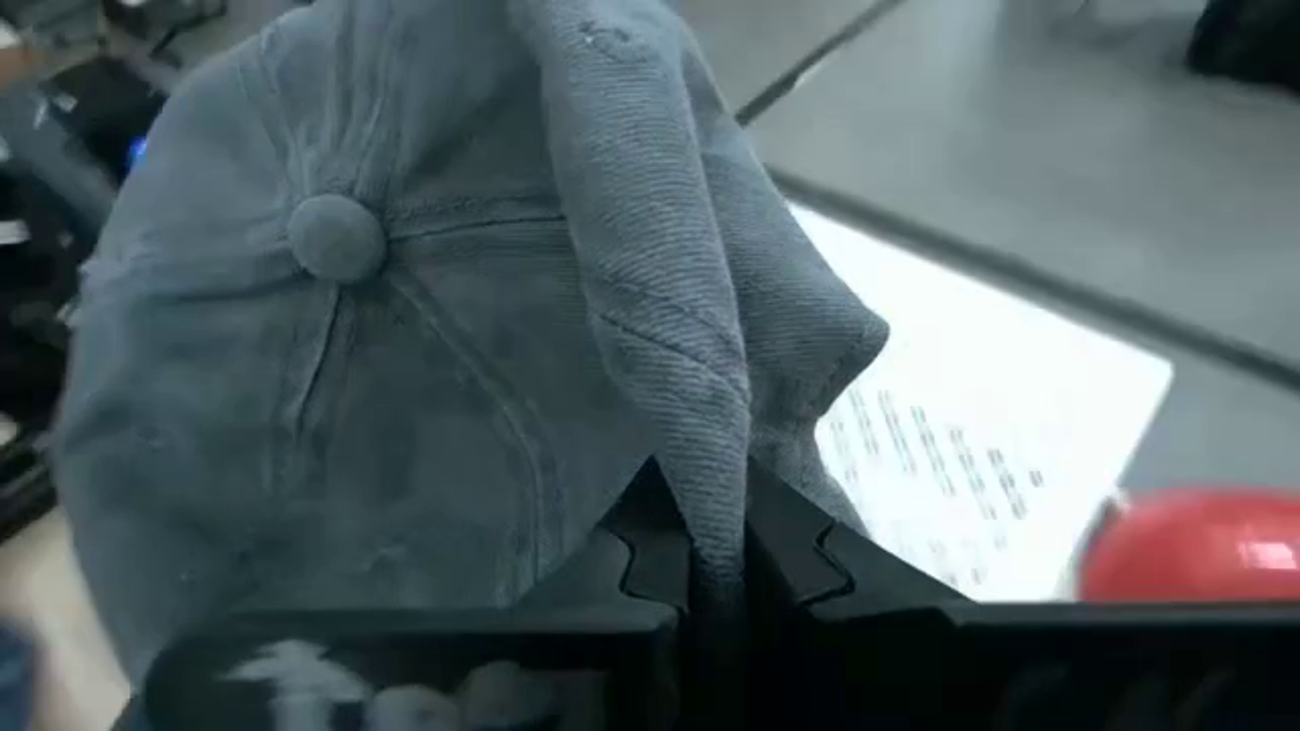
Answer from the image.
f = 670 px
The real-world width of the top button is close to 0.021 metres.
